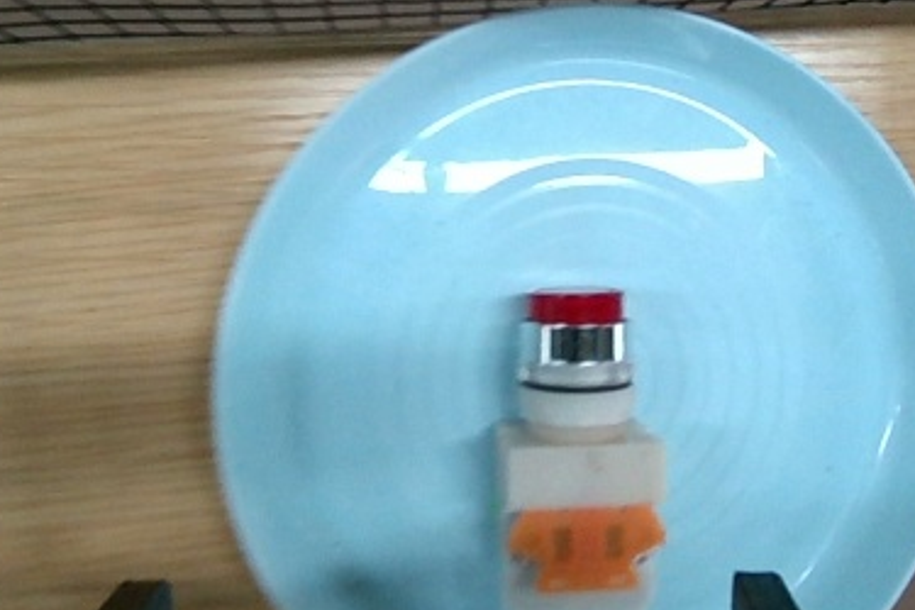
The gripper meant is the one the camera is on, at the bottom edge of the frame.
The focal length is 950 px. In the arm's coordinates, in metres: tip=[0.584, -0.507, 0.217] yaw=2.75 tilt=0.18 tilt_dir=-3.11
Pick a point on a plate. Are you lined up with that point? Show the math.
Plate: at (638, 150)
Going straight down, the gripper lands at: (426, 473)
Error right in the picture ≈ 0.057 m
Error up in the picture ≈ 0.083 m
Picture right, in the arm's axes = (cos(yaw), sin(yaw)) = (cos(2.75), sin(2.75)) = (-0.924, 0.382)
Picture up, in the arm's axes = (-sin(yaw), cos(yaw)) = (-0.382, -0.924)
Move = error right × picture right + error up × picture up = 0.057 × (-0.924, 0.382) + 0.083 × (-0.382, -0.924) = (-0.084, -0.055) m
Goal = tip + move = (0.584, -0.507) + (-0.084, -0.055) = (0.500, -0.562) m
Length of the move = √((-0.084)² + (-0.055)²) = 0.100 m
Lined up (within 0.02 m)? 0.100 ≥ 0.02, so no
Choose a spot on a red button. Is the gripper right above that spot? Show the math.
Red button: at (584, 308)
Going straight down, the gripper lands at: (426, 473)
Error right in the picture ≈ 0.039 m
Error up in the picture ≈ 0.043 m
Picture right, in the arm's axes = (cos(yaw), sin(yaw)) = (cos(2.75), sin(2.75)) = (-0.924, 0.382)
Picture up, in the arm's axes = (-sin(yaw), cos(yaw)) = (-0.382, -0.924)
Move = error right × picture right + error up × picture up = 0.039 × (-0.924, 0.382) + 0.043 × (-0.382, -0.924) = (-0.052, -0.025) m
Goal = tip + move = (0.584, -0.507) + (-0.052, -0.025) = (0.532, -0.532) m
Length of the move = √((-0.052)² + (-0.025)²) = 0.058 m
Lined up (within 0.02 m)? 0.058 ≥ 0.02, so no
